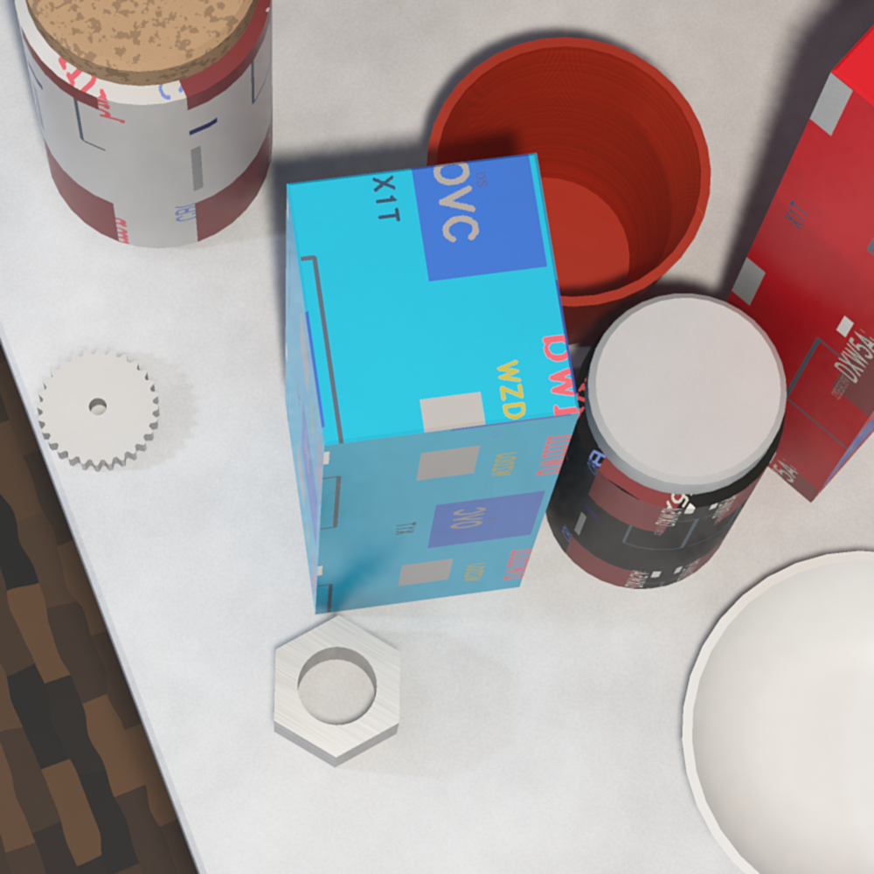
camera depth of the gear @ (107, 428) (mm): 993
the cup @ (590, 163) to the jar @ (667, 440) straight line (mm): 167
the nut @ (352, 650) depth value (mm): 967
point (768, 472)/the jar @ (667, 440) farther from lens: point (768, 472)
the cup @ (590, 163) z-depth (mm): 1012
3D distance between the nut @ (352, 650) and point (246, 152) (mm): 158
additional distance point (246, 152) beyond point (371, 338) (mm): 171
